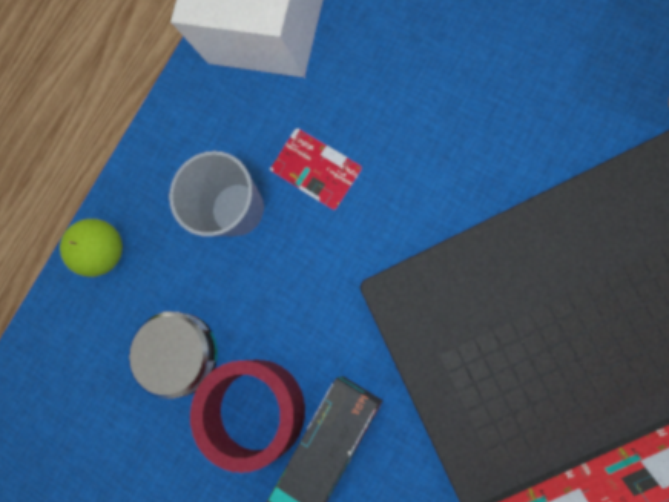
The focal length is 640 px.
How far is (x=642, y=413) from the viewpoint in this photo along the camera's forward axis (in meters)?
0.570

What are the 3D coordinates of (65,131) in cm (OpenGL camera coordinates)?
(-60.9, 27.1, -144.7)

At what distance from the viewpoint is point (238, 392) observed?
65.7cm

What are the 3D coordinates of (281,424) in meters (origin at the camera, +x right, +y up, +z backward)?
(-0.049, -0.159, -0.595)

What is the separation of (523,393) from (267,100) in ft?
1.316

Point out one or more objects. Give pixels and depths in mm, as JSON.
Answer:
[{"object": "can", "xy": [172, 355], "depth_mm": 639}, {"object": "laptop", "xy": [623, 389], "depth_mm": 575}, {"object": "cup", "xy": [215, 197], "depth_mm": 684}]

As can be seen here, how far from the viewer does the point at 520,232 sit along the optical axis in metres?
0.612

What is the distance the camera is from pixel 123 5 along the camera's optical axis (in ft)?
4.807

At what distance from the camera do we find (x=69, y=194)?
142.2cm

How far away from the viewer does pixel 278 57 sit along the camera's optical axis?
25.63 inches

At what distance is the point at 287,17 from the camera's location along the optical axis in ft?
1.991

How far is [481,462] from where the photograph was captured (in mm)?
591
